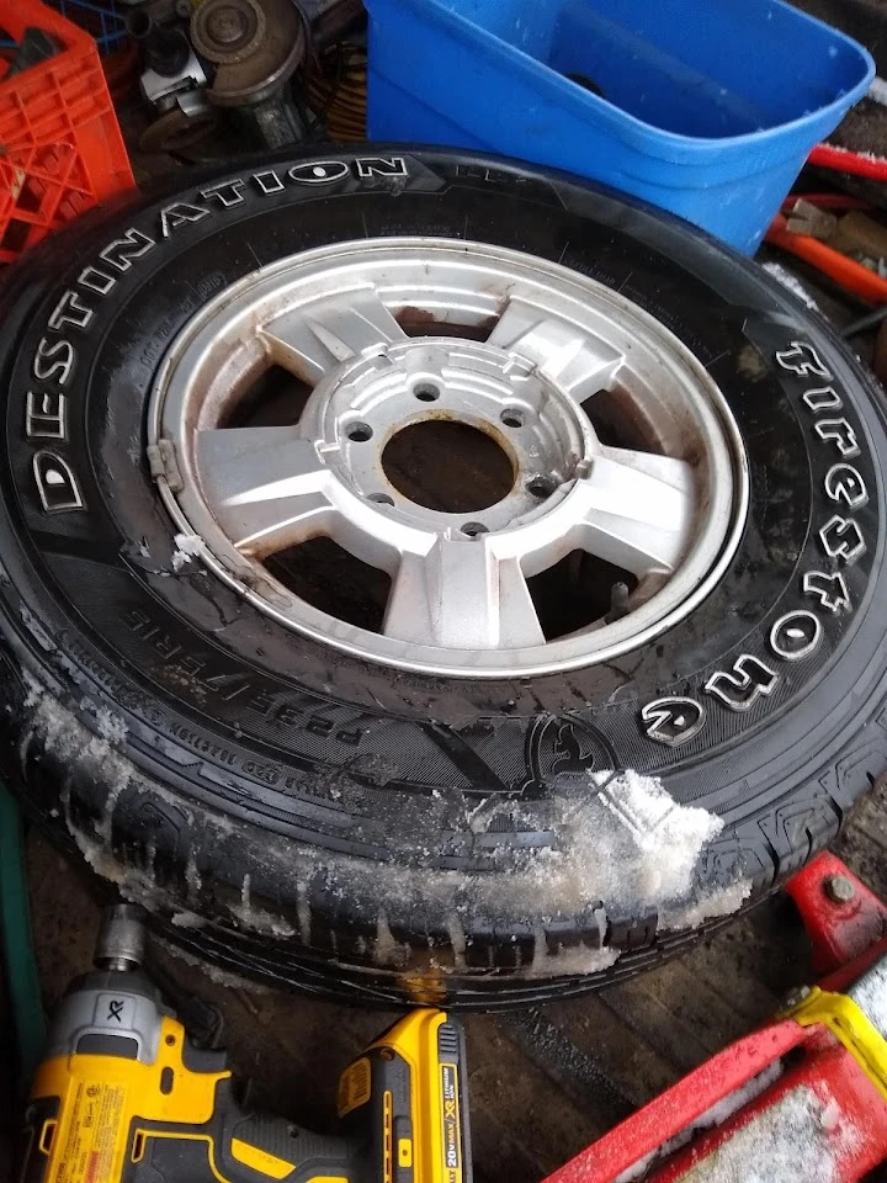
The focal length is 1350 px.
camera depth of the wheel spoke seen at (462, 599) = 85.8 cm
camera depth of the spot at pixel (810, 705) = 79.6 cm
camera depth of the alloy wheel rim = 98.1 cm
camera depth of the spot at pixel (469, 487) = 106.7 cm
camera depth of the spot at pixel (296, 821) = 71.4 cm
